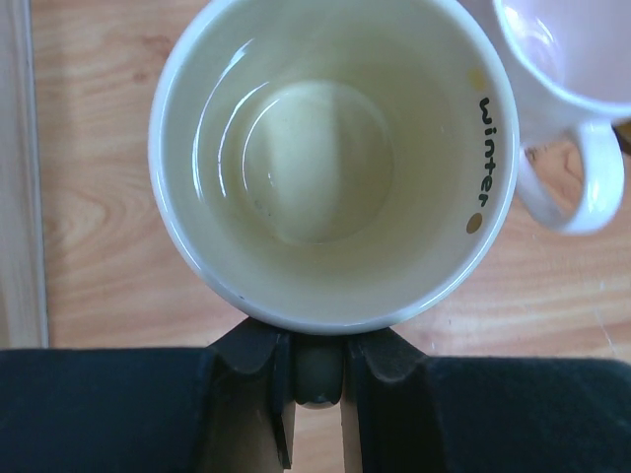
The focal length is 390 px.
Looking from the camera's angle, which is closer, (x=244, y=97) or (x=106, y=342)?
(x=244, y=97)

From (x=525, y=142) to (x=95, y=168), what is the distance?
226 mm

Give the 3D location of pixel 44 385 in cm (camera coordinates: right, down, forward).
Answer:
(-2.3, 1.2, 3.2)

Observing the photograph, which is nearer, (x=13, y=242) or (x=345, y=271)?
(x=345, y=271)

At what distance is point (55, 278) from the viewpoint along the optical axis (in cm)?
21.9

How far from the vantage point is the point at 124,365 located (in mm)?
33

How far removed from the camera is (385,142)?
14.2 cm

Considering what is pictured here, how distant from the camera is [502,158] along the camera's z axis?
0.092 metres

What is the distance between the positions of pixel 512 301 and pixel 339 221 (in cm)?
13.5

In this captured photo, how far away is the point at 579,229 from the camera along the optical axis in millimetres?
145

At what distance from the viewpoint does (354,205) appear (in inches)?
5.70

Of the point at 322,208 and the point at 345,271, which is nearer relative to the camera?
the point at 345,271

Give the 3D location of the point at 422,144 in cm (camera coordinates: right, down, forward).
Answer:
(3.2, -3.1, 12.3)

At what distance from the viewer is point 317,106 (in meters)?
0.139

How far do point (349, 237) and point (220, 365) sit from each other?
107mm

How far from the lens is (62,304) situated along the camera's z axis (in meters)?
0.219

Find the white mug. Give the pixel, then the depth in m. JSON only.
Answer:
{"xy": [325, 158], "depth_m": 0.144}

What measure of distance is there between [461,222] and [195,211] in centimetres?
7.0
